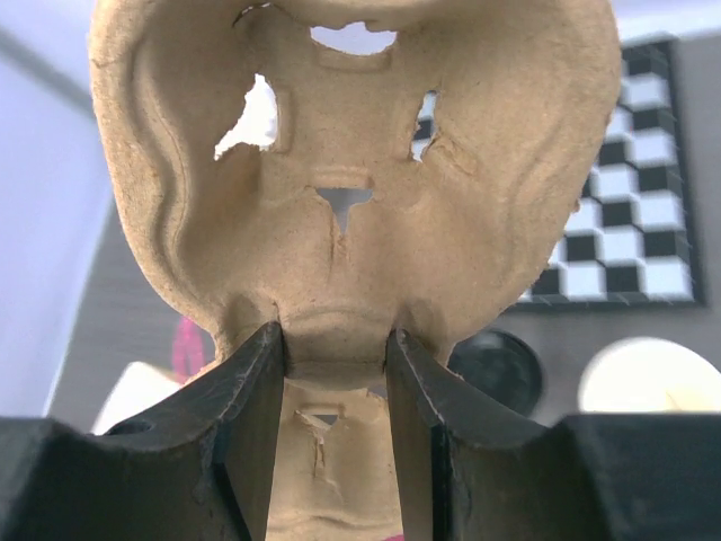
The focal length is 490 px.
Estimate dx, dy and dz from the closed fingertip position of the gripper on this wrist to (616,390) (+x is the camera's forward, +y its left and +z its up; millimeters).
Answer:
(187, -183, -62)

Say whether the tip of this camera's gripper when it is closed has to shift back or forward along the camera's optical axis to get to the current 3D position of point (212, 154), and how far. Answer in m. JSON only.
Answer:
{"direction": "back", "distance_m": 0.029}

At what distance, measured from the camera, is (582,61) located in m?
0.100

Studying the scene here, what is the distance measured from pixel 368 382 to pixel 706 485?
0.122 meters

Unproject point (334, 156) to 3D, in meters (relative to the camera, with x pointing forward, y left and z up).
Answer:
(0.154, 0.008, 0.036)

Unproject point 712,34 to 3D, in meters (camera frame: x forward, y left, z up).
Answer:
(0.555, -0.392, 0.263)

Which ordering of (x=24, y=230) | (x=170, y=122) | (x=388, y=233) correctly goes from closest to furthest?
1. (x=170, y=122)
2. (x=388, y=233)
3. (x=24, y=230)

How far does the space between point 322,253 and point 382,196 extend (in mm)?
28

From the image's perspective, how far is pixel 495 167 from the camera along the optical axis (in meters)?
0.123

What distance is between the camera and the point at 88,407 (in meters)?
0.744

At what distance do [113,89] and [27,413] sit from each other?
0.950 m

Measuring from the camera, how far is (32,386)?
83.2 centimetres

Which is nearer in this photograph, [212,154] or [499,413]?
[499,413]

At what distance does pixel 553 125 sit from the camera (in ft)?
0.358

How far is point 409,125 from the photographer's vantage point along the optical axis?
151 mm

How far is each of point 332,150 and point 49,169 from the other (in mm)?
898

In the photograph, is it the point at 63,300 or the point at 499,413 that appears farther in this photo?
the point at 63,300

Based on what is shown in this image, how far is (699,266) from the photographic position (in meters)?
0.468

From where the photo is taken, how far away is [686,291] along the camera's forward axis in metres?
0.465

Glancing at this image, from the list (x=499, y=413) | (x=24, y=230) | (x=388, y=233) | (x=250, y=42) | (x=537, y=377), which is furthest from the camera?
(x=24, y=230)

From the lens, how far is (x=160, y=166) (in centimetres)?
10.7

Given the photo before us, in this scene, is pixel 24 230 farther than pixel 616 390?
Yes

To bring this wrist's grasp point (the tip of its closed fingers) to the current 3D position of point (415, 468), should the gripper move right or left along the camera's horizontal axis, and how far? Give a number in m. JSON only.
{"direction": "right", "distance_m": 0.018}

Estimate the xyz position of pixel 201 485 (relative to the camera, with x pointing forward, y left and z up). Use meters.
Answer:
(0.061, 0.020, -0.027)

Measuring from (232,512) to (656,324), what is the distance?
0.511 m

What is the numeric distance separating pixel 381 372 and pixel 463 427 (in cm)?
7.6

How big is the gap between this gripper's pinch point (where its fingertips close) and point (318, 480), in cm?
7.6
